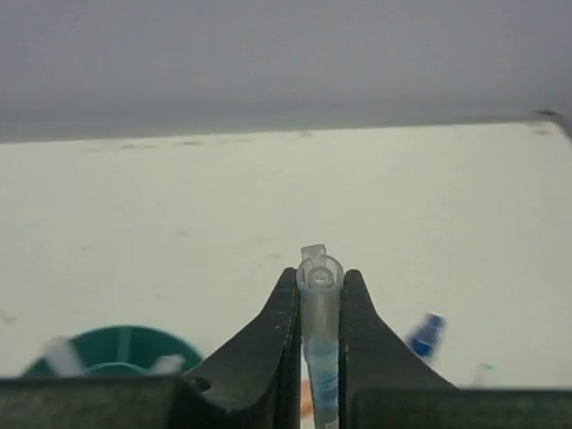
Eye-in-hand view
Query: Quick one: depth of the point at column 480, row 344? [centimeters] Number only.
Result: 56
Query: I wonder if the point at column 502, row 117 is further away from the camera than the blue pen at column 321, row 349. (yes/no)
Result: yes
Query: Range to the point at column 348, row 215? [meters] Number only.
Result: 0.66
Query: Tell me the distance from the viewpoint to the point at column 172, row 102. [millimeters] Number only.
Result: 718
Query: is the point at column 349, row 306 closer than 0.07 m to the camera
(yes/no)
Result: no
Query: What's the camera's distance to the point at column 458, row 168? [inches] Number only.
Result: 29
